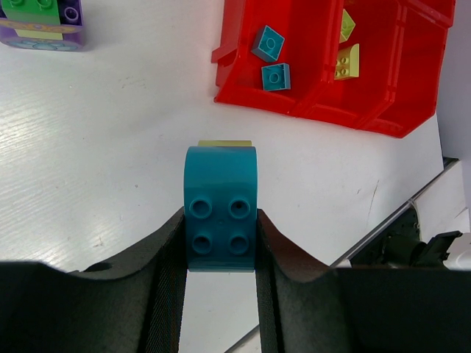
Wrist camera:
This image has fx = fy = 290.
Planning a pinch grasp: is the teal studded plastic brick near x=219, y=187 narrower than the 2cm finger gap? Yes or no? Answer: no
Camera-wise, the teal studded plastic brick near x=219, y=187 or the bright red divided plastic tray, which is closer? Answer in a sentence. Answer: Of the teal studded plastic brick near x=219, y=187 and the bright red divided plastic tray, the lower depth value goes to the teal studded plastic brick.
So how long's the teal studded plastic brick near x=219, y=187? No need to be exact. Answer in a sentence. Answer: The longest side of the teal studded plastic brick near x=219, y=187 is approximately 6cm.
